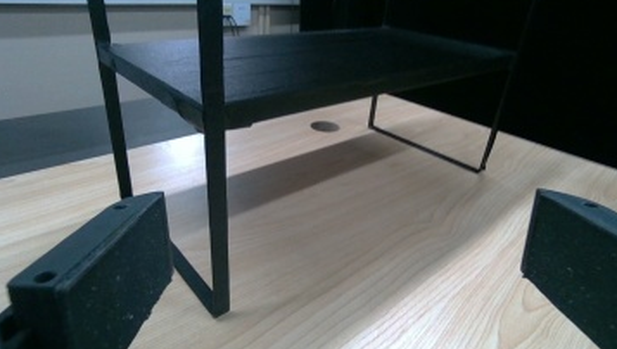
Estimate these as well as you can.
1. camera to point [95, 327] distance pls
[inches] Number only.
2.4
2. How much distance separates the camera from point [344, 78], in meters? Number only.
0.334
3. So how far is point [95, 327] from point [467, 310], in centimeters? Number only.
37.4
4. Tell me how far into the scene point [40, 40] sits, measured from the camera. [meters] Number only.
1.281
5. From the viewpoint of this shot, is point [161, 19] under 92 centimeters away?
No
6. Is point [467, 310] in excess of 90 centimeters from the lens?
No
